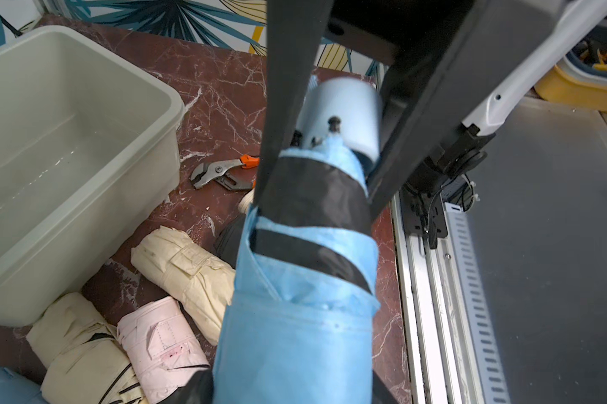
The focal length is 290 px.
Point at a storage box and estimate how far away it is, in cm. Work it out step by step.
Location: (179, 111)
Edges: (31, 31), (31, 323)
Apparent size = 323 - 31 = 292 px
True size ≈ 31.1 cm
Distance from the camera = focal length · true size / apparent size = 290 · 31.1 / 292 = 30.9 cm
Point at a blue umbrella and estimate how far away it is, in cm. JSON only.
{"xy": [294, 339], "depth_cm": 6.8}
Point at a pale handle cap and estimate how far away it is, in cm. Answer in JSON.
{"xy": [346, 116], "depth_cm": 8.6}
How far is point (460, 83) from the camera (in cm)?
7.8
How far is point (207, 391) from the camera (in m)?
0.085
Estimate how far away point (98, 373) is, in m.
0.285
